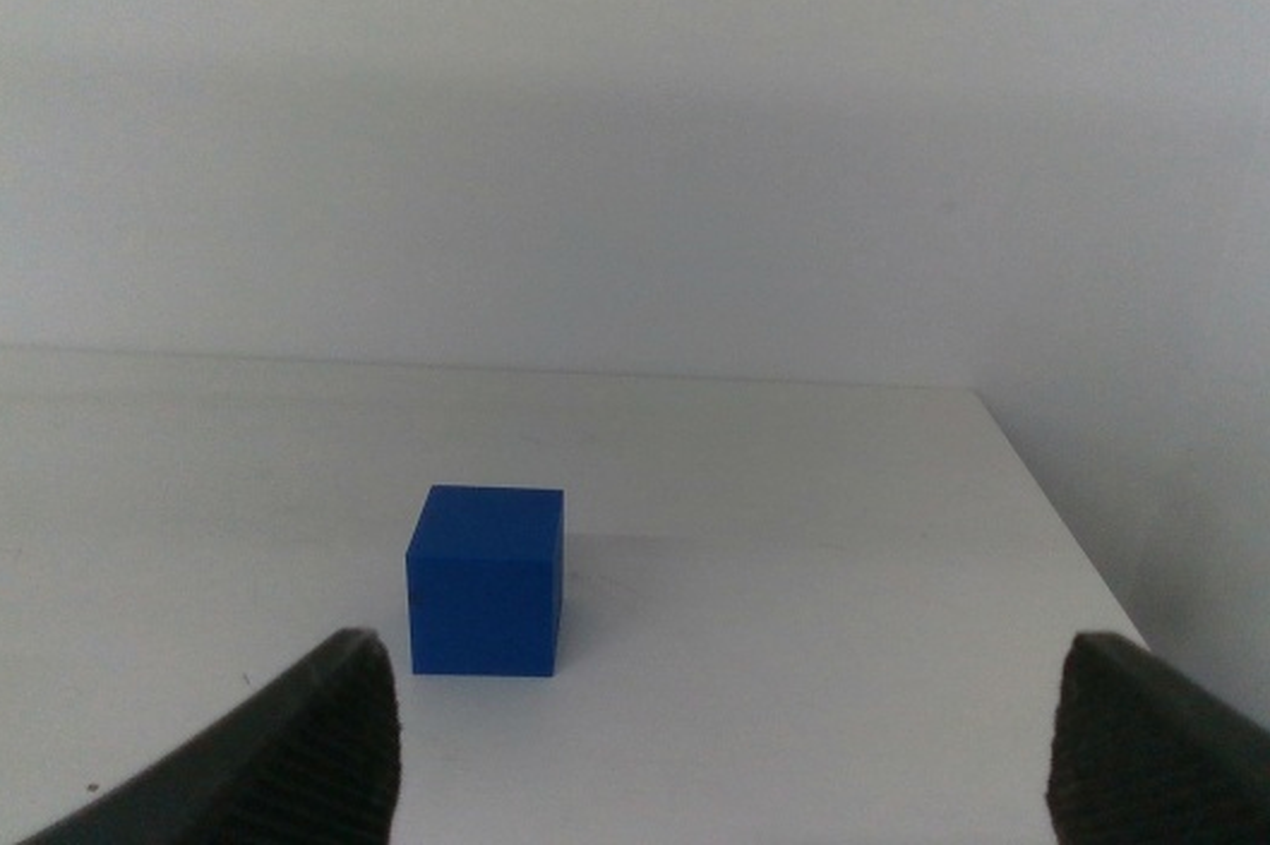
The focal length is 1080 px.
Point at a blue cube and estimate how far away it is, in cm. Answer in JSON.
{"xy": [488, 582], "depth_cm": 37.4}
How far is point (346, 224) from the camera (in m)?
0.626
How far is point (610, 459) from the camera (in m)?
0.563
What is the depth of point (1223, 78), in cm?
59.8
